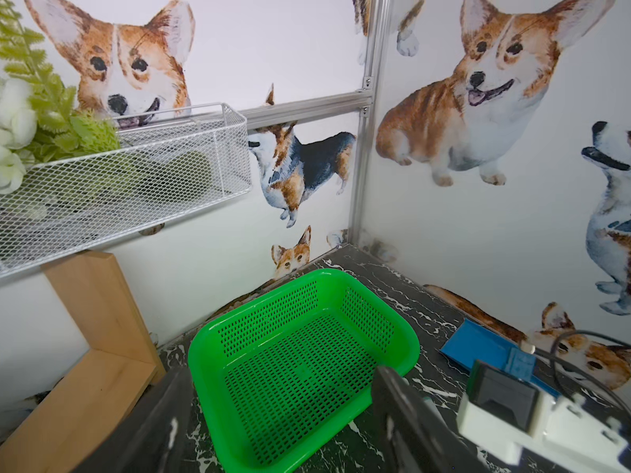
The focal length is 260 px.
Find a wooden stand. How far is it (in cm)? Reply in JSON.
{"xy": [90, 401], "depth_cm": 42.7}
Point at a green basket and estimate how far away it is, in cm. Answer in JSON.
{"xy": [284, 360], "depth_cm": 54.9}
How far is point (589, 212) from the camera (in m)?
0.46
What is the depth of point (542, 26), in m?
0.43
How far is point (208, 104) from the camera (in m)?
0.44
